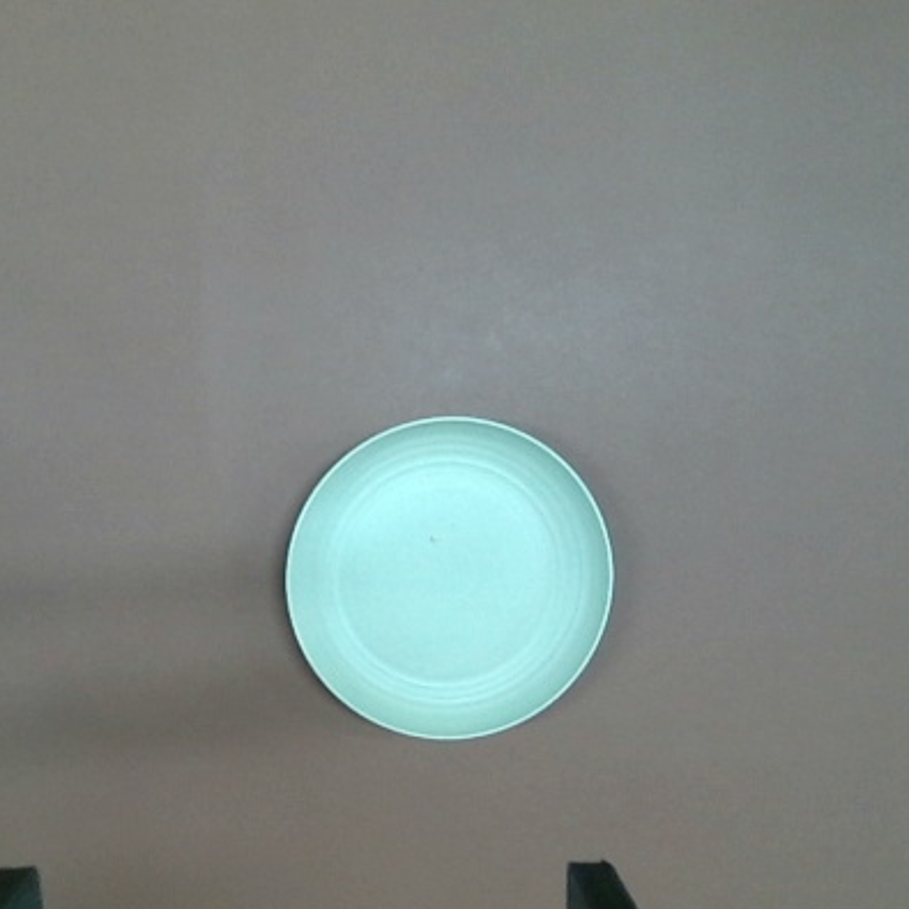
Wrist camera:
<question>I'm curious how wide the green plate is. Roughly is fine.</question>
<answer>~0.23 metres</answer>
